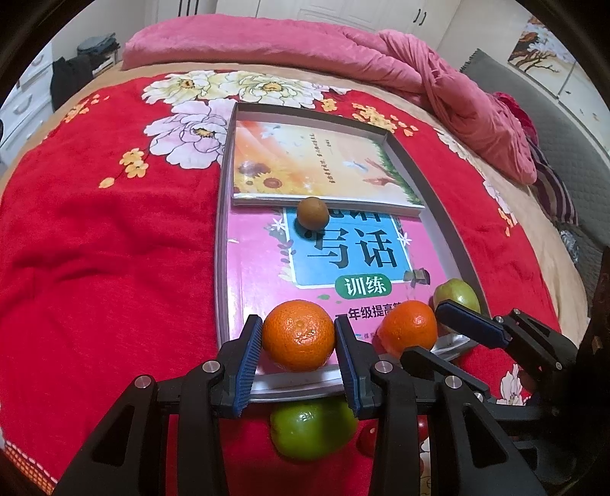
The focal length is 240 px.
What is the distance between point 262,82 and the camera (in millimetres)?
324

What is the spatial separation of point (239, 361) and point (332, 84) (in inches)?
23.26

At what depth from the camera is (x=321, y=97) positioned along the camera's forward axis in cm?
33.6

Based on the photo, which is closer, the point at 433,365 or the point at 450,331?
the point at 433,365

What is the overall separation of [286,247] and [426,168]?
0.271 m

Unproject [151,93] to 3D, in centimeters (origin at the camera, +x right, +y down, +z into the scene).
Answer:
(-23.1, -26.1, 23.9)

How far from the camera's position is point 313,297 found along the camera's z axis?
164mm

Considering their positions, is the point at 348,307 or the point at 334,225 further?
the point at 334,225

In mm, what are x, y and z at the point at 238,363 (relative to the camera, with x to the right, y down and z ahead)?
(-23, 38, 80)

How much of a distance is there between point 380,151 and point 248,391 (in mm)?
316

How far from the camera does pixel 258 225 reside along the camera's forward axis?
0.183 metres

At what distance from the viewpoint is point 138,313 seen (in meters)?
0.130

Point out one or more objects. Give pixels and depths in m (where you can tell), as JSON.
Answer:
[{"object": "green fruit", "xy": [313, 427], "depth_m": 0.100}, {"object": "grey tray", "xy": [223, 214]}]

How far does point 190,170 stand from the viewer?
189mm

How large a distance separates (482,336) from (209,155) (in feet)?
0.921

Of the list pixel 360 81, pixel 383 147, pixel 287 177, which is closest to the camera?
pixel 287 177

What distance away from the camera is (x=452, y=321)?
13.4 centimetres

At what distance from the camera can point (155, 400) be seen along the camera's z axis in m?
0.058
